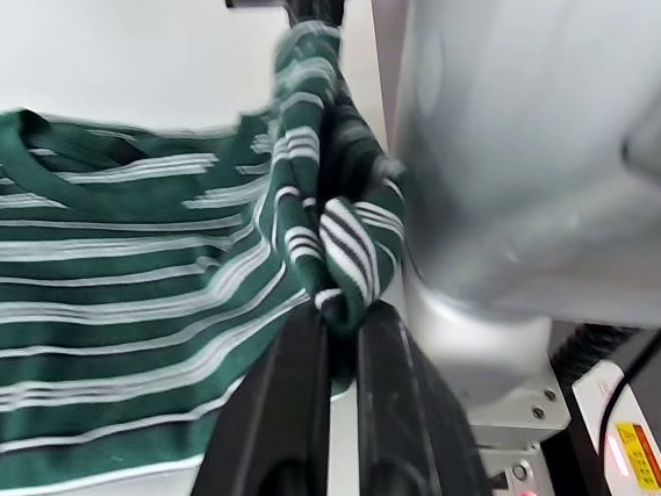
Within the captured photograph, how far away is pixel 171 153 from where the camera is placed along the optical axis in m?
0.251

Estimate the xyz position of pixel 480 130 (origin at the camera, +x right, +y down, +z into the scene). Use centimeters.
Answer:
(5.0, -3.9, 12.1)

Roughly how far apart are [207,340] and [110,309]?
1.96 inches

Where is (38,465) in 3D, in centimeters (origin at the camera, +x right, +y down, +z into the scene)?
(-11.4, 8.5, 13.2)

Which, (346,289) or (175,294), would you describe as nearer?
(346,289)

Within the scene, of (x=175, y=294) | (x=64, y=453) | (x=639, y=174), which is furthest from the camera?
(x=175, y=294)

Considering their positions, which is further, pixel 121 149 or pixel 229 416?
pixel 121 149

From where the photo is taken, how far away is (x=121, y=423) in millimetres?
151

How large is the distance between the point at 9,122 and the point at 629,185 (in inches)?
12.91

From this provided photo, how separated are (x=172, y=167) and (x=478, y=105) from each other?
201 mm

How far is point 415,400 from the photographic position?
0.193ft

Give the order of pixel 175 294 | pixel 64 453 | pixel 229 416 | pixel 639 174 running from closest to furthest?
pixel 229 416
pixel 639 174
pixel 64 453
pixel 175 294

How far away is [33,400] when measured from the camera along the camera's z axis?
5.71 inches

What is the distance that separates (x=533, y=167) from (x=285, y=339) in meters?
0.091

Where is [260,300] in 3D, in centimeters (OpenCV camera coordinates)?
(-3.7, 2.8, 18.5)

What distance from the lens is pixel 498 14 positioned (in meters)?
0.107

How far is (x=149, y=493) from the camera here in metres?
0.141

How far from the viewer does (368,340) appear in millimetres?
69

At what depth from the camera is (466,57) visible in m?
0.117

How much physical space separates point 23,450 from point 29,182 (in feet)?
0.526

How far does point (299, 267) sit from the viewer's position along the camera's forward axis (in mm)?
81

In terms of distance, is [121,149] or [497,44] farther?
[121,149]
